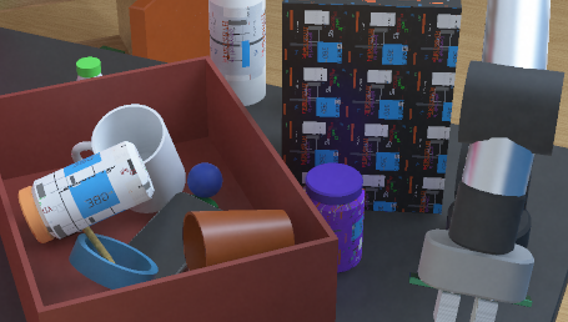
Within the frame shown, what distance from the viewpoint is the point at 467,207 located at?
3.180ft

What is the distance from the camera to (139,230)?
4.339 feet

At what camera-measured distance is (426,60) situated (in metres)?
1.241

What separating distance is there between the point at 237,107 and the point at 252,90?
0.219 m

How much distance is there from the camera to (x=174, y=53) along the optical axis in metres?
2.899

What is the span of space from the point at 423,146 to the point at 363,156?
69 millimetres

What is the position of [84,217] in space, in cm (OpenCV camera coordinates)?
(-20.4, 5.8, 115.0)

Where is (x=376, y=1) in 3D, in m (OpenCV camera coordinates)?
(0.098, -0.170, 1.213)

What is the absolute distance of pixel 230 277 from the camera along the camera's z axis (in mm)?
1096

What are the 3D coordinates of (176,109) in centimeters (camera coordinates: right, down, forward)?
(-13.7, -6.6, 144.6)

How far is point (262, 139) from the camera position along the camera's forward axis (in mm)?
1271

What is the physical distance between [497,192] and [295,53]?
1.192ft

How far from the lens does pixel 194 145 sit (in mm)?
1471

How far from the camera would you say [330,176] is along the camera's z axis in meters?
1.229

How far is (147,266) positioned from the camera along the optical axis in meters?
1.208

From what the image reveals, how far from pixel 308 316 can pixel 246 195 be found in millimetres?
251
